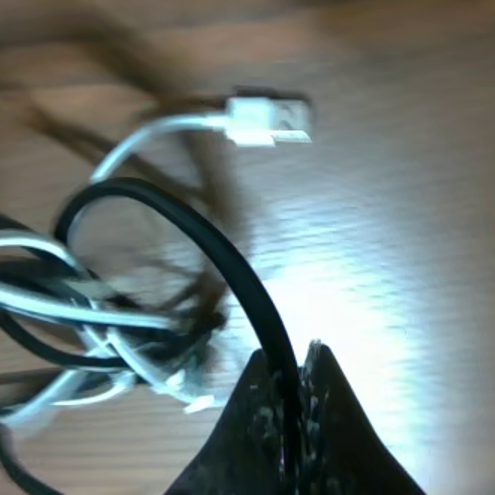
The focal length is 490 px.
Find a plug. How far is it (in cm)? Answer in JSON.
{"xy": [270, 120], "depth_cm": 16.8}
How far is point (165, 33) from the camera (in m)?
0.162
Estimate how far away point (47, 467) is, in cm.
24.9
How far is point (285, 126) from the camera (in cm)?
16.8
